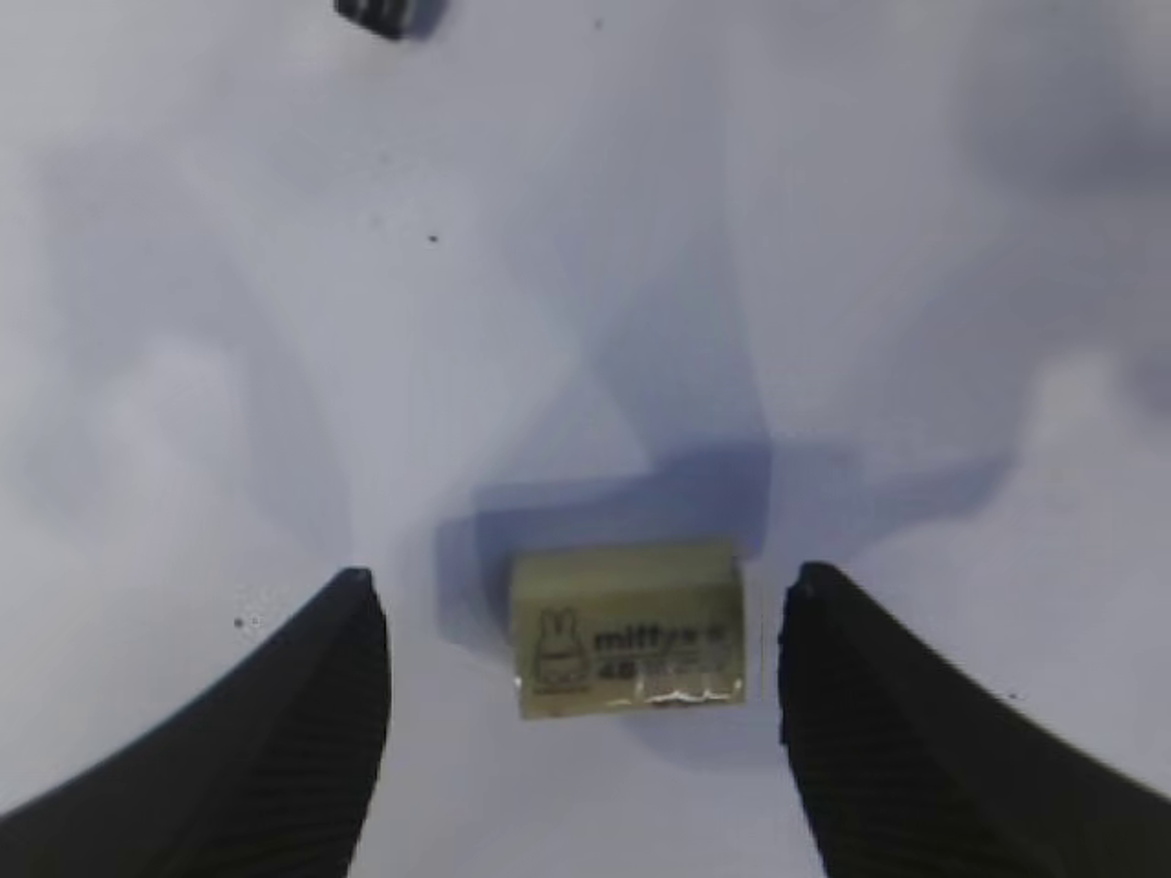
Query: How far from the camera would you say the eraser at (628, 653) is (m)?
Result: Approximately 0.123 m.
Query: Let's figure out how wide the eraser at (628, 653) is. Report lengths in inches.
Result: Maybe 1.2 in.
